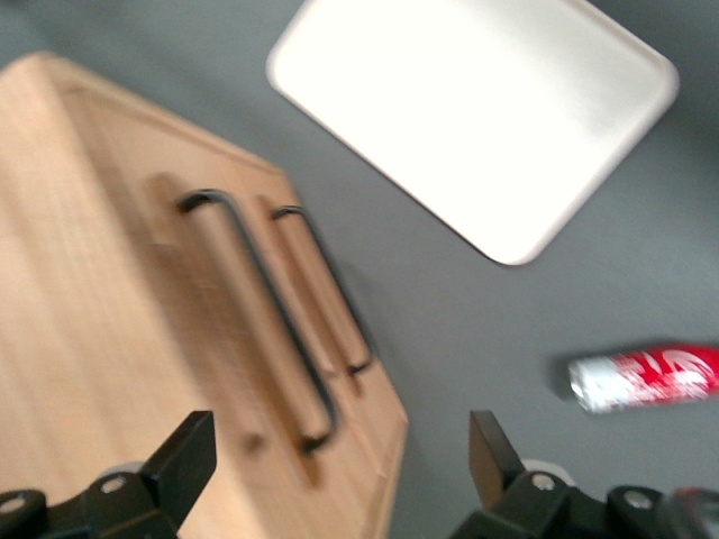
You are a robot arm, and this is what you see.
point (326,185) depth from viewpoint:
52.3 cm.
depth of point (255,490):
20.3 cm.
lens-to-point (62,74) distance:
21.0 cm.
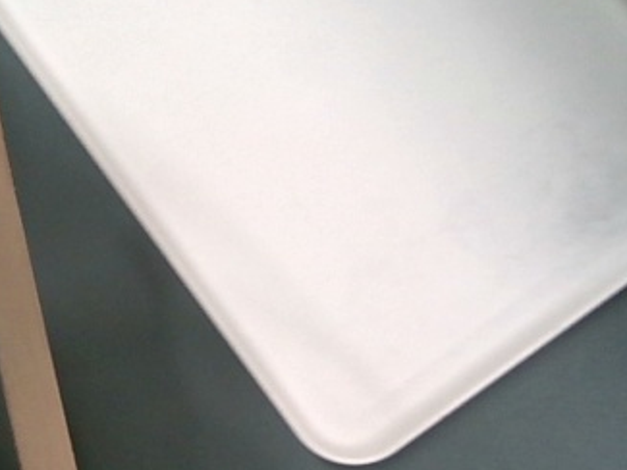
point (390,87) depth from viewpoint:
40.0 cm.
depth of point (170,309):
40.1 cm.
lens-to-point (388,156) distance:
39.7 cm.
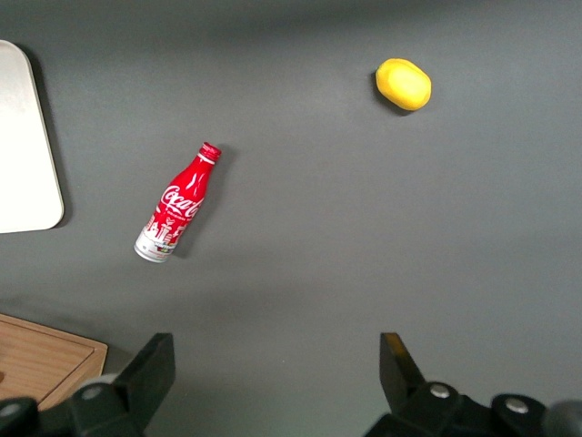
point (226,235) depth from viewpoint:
55.2 cm.
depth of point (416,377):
10.6 cm.
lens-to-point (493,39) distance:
50.1 cm.
